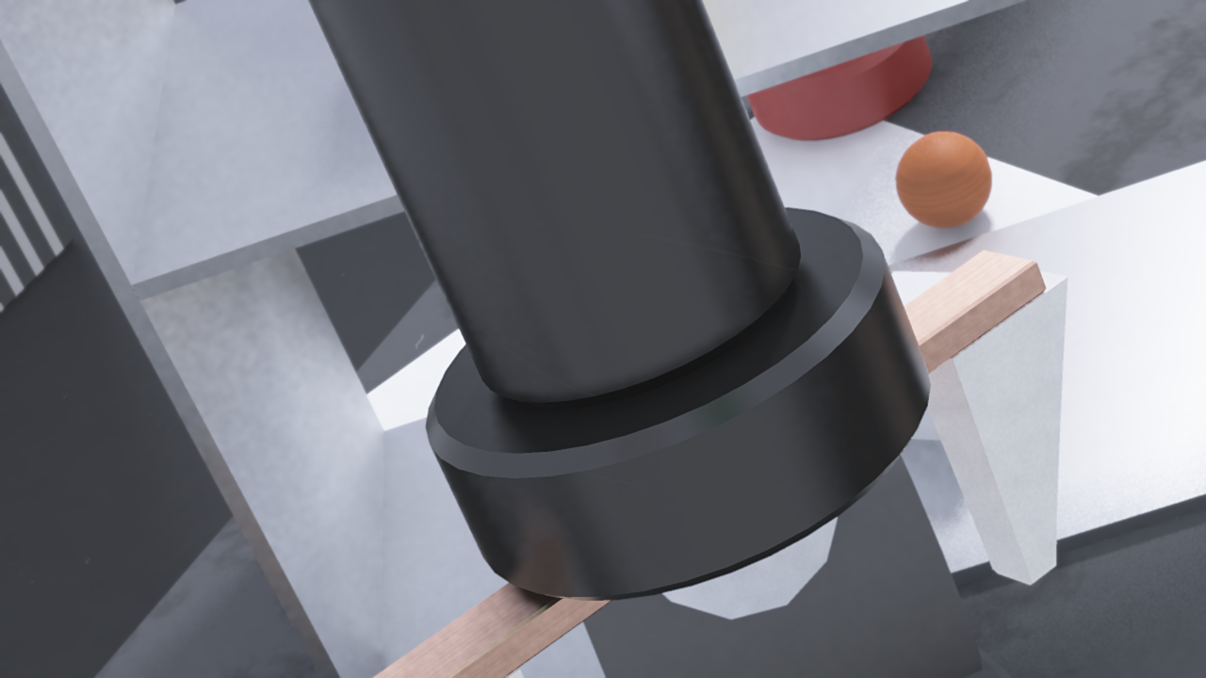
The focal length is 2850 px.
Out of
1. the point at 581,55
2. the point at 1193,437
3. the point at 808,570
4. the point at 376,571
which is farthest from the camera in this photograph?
the point at 376,571

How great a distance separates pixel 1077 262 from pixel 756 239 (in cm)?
81.1

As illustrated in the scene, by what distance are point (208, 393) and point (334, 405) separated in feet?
0.594

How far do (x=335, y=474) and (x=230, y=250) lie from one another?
0.215 meters

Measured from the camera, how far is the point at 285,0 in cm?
112.4

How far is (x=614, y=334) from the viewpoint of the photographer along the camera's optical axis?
40.1 centimetres

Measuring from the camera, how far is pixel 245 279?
1.128 m

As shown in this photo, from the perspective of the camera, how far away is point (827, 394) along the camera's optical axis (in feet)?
1.322

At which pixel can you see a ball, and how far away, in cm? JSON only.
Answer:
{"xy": [943, 180], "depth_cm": 123.7}

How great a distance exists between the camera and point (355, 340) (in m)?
2.922

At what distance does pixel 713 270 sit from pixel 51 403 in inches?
106.34

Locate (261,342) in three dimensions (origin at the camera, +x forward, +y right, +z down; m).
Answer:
(1.120, -0.134, 0.001)

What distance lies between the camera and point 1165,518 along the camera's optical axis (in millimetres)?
1058

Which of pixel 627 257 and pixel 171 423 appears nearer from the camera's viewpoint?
pixel 627 257

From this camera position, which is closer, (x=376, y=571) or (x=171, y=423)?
(x=376, y=571)

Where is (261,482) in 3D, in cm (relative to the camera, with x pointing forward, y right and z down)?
(105.6, -12.7, 5.3)

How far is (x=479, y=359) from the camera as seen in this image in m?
0.418

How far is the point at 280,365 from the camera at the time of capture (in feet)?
3.731
